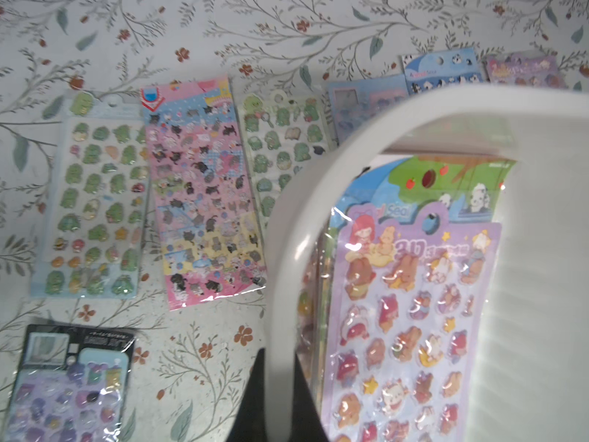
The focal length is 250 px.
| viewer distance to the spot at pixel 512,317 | 13 cm |
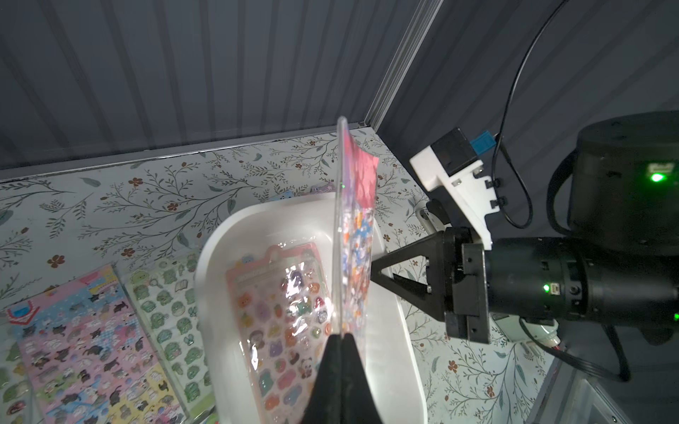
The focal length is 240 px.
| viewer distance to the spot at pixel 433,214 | 56 cm |
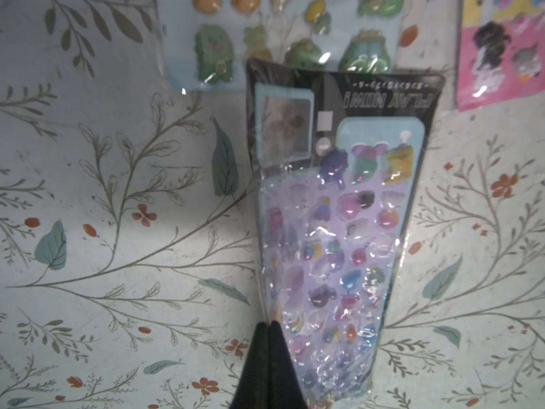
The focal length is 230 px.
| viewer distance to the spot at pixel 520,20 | 9 cm |
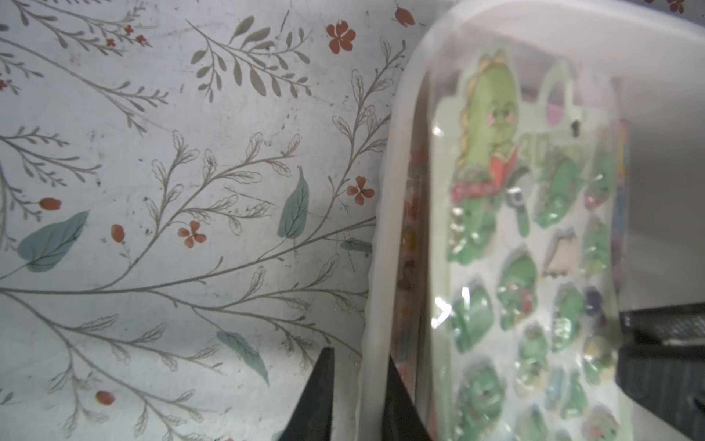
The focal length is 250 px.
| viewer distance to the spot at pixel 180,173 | 12 cm |
